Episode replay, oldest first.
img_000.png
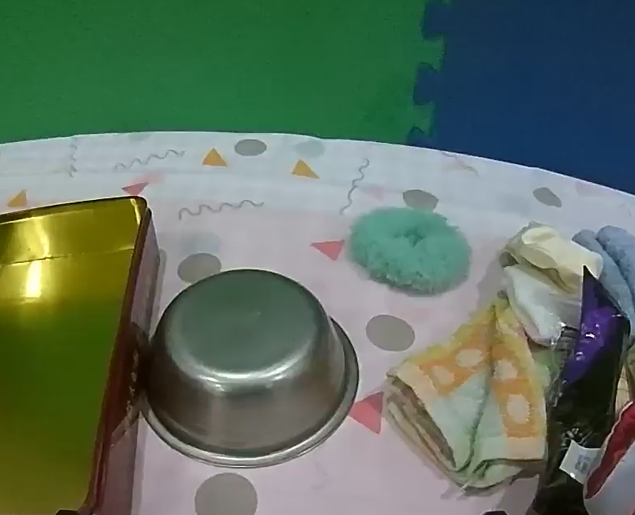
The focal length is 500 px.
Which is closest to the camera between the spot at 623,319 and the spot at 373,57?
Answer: the spot at 623,319
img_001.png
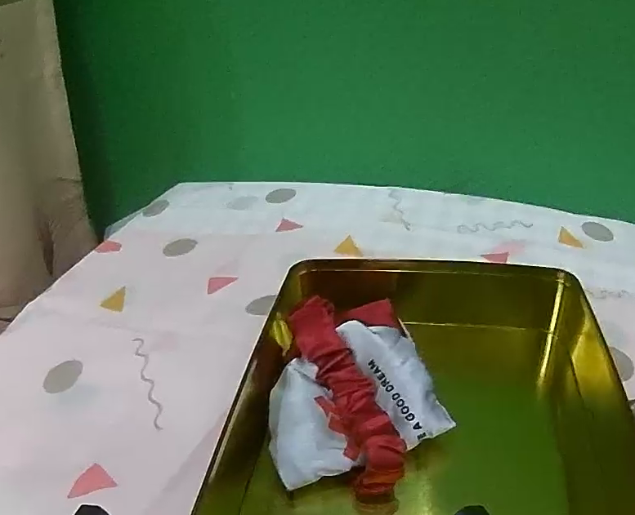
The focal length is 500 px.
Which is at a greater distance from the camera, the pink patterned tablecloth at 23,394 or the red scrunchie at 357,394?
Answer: the pink patterned tablecloth
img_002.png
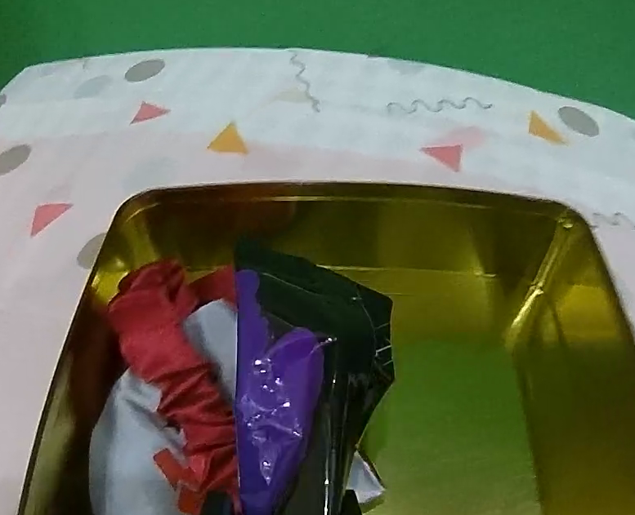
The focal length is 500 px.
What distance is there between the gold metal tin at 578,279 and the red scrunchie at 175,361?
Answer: 14.5 centimetres
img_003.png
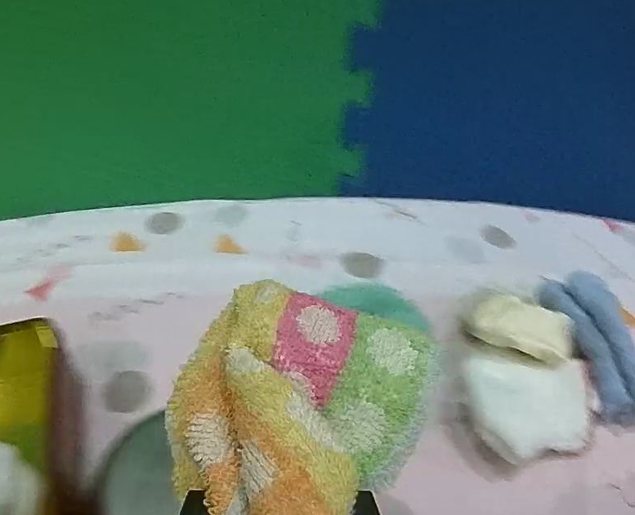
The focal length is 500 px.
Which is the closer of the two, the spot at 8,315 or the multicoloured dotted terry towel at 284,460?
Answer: the multicoloured dotted terry towel at 284,460
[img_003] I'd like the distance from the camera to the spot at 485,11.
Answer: 38.7 centimetres
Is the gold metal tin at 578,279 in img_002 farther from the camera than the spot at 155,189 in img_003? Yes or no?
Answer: no
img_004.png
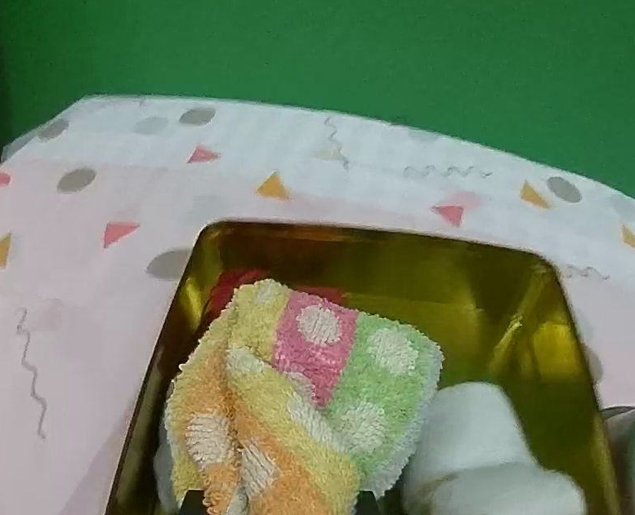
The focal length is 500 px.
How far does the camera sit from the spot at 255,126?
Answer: 41.5 centimetres
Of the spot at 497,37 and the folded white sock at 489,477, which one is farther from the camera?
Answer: the spot at 497,37
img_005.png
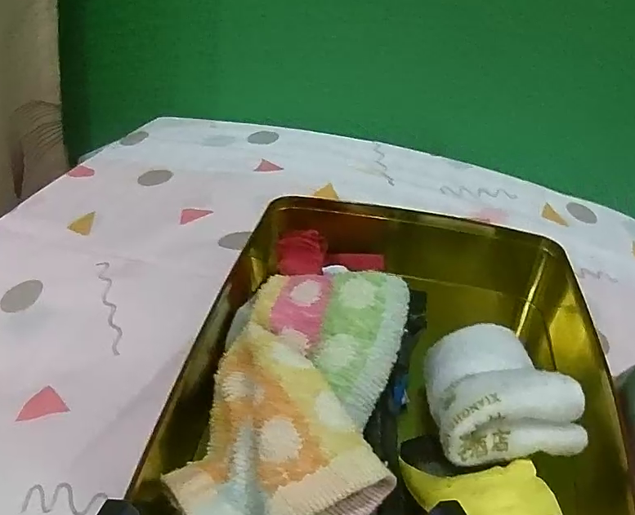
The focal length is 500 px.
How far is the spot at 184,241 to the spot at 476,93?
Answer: 30.4 centimetres
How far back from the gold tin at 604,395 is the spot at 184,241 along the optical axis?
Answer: 15.5 centimetres
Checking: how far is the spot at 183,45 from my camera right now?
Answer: 53.1 centimetres
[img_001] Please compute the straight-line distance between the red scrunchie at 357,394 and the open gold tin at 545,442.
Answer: 10.3 centimetres
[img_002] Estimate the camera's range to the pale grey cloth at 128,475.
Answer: 13.1 centimetres
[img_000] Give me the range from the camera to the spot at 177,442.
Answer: 24.6 centimetres
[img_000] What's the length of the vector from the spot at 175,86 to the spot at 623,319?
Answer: 45.5 centimetres
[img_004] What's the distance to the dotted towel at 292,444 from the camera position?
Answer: 10.7 centimetres
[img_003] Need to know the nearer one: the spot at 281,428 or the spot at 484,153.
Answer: the spot at 281,428
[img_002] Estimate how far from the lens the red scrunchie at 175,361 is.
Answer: 14.5 centimetres
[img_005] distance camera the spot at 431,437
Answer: 20.2 centimetres
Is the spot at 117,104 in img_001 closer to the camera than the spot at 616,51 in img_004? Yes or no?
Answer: no
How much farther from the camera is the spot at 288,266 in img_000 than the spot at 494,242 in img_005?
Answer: 7.0 centimetres
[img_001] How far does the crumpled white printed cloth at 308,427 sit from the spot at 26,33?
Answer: 50.9 centimetres
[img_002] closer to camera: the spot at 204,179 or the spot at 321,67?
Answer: the spot at 204,179
